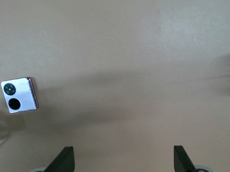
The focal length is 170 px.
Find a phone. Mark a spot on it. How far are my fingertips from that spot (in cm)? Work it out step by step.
Where the fingertips would meet: pixel (123, 149), depth ~ 16.4 cm
Phone: pixel (19, 95), depth ~ 43.3 cm
Ahead = object depth - fingertip depth = 43.3 - 16.4 = 26.9 cm
Right of the fingertips ~ -28.7 cm
Down from the fingertips ~ -3.9 cm
Distance = sqrt(ahead**2 + right**2 + down**2) = sqrt(26.9**2 + (-28.7)**2 + (-3.9)**2) = 39.5 cm
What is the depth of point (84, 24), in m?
0.41
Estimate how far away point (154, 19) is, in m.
0.40
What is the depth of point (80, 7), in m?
0.40
